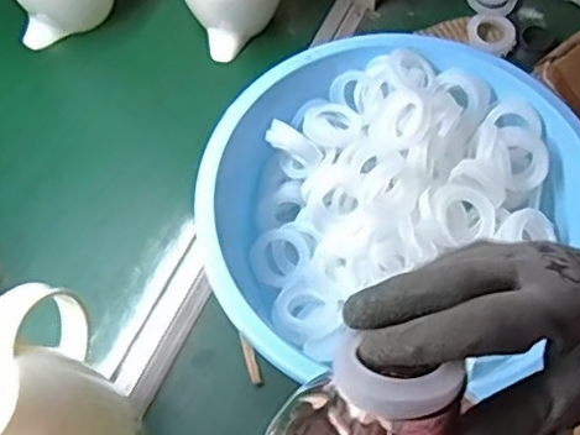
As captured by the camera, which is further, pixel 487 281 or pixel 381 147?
pixel 381 147

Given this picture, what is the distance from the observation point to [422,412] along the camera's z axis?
10.63 inches

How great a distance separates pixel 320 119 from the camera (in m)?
0.695

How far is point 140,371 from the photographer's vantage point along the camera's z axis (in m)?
0.670

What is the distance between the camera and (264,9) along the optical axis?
834 mm

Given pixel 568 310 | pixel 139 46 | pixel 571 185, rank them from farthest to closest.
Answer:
pixel 139 46 → pixel 571 185 → pixel 568 310

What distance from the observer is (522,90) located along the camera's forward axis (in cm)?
66.4

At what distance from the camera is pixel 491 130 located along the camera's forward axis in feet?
2.133

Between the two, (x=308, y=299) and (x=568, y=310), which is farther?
(x=308, y=299)

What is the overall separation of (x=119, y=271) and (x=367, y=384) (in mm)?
496

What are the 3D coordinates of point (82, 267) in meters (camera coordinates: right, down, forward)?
(-0.209, 0.051, 0.720)

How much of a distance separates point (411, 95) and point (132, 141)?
0.341 metres

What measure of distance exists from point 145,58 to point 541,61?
0.495 metres

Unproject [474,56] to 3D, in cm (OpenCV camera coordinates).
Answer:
(18.6, -16.3, 67.9)

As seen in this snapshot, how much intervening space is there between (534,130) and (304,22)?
528 mm

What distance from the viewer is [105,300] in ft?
2.328

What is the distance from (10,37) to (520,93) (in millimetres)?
632

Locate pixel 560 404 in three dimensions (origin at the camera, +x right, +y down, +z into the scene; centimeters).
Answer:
(11.5, 8.0, 28.5)

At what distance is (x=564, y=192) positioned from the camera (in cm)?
66.9

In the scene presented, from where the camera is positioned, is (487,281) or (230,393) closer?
(487,281)

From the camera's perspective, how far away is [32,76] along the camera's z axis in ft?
2.910

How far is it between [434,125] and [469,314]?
40.5 centimetres

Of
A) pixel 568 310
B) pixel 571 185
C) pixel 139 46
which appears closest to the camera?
pixel 568 310
